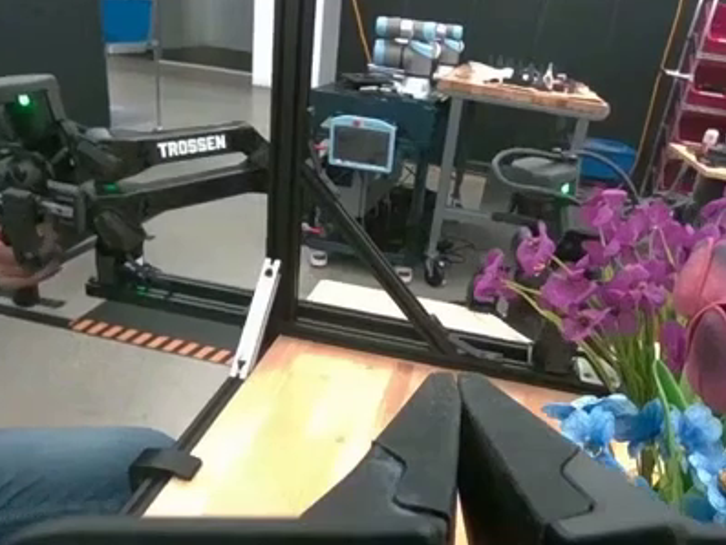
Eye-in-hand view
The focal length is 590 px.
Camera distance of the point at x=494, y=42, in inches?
164.9 in

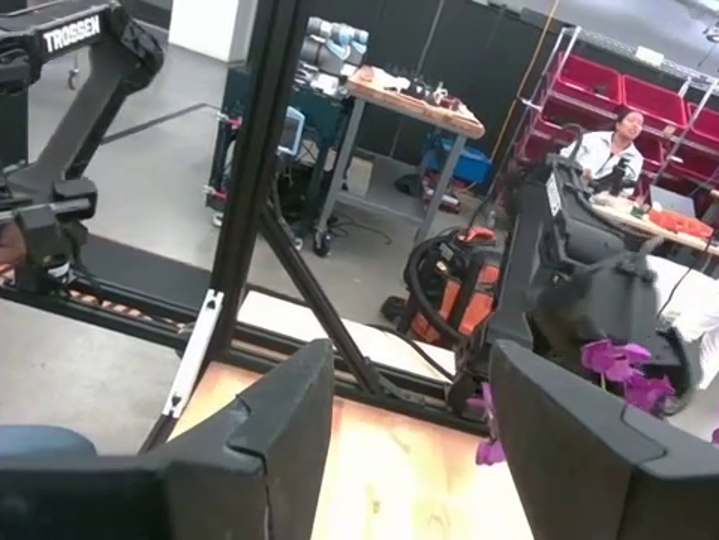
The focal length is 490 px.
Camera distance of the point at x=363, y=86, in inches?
95.8 in

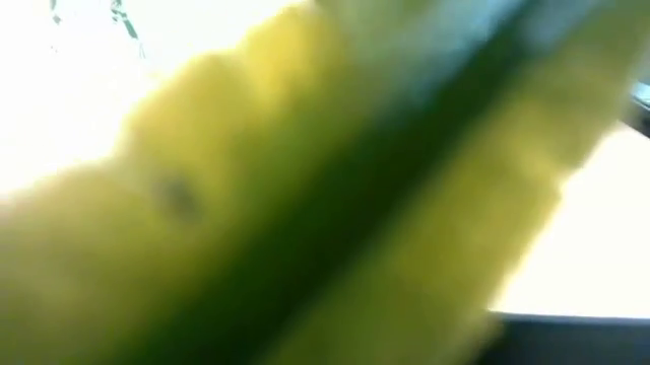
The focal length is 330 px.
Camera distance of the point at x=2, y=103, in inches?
6.6 in

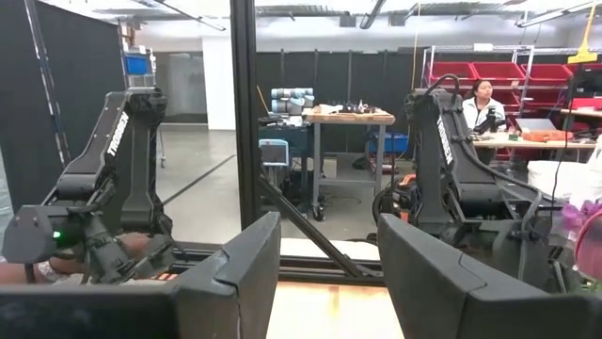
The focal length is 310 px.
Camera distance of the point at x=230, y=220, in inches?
111.2 in

